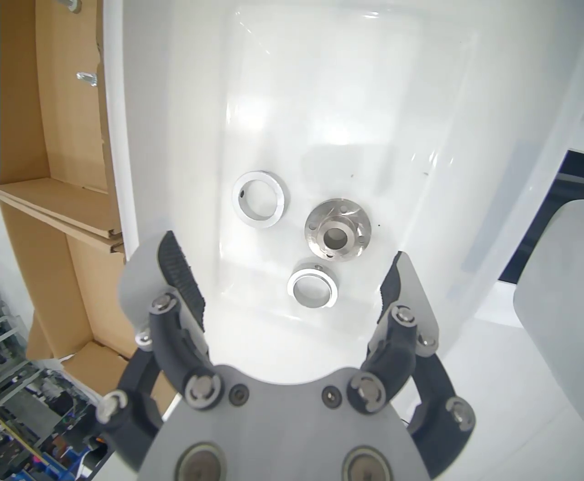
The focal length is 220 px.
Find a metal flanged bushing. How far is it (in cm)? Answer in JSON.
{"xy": [337, 229], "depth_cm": 17.4}
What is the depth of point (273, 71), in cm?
16.5
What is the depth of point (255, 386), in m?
0.060
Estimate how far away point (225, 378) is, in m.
0.061
